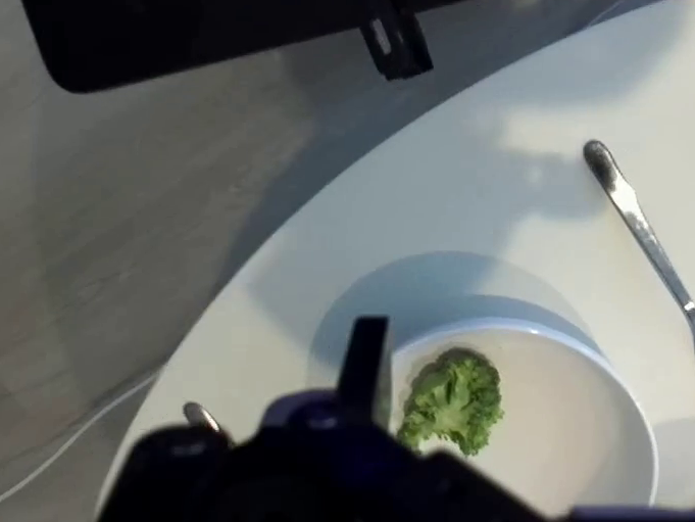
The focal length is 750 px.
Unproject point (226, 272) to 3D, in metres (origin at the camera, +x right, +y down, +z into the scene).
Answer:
(-0.198, 0.019, 1.285)

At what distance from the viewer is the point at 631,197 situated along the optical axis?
0.41 meters

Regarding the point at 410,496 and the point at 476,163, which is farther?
the point at 476,163

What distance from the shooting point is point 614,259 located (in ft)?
1.38

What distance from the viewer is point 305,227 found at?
17.87 inches

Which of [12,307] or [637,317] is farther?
[12,307]

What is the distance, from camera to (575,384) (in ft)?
1.42

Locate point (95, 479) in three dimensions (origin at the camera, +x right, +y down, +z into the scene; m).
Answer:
(-0.453, 0.399, 1.442)

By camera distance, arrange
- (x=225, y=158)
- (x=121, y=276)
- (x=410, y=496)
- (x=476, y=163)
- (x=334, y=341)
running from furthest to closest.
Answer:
1. (x=121, y=276)
2. (x=225, y=158)
3. (x=334, y=341)
4. (x=476, y=163)
5. (x=410, y=496)

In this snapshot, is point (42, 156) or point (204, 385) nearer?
point (204, 385)

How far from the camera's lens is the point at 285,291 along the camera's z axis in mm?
468

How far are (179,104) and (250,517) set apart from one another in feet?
3.84

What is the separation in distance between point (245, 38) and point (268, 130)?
76.6 centimetres

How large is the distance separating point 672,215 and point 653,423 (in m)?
0.13

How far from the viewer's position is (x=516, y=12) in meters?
1.07

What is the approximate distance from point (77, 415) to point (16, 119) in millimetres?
520

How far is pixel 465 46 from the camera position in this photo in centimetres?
109.9

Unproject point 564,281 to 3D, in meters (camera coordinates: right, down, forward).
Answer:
(0.128, 0.012, 0.430)

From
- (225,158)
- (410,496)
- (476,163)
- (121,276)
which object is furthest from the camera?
(121,276)

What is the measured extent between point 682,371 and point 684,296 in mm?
49

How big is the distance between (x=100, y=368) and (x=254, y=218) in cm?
39.7

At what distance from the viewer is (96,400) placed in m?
1.40

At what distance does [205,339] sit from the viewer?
1.602ft
